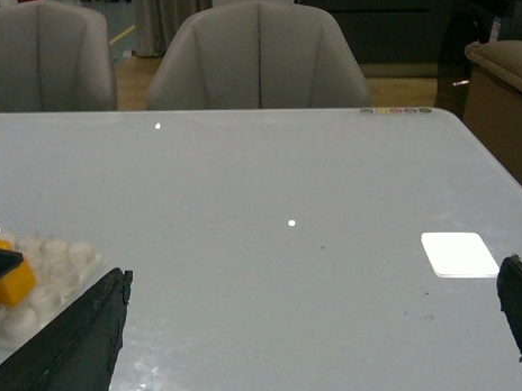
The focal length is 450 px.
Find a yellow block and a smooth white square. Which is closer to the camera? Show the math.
Yellow block: at (16, 284), depth ≈ 40.9 cm
Smooth white square: at (456, 254), depth ≈ 50.8 cm
Depths: 40.9 < 50.8
Answer: yellow block
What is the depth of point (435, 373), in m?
0.376
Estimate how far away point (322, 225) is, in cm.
56.1
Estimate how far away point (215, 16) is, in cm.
100.3
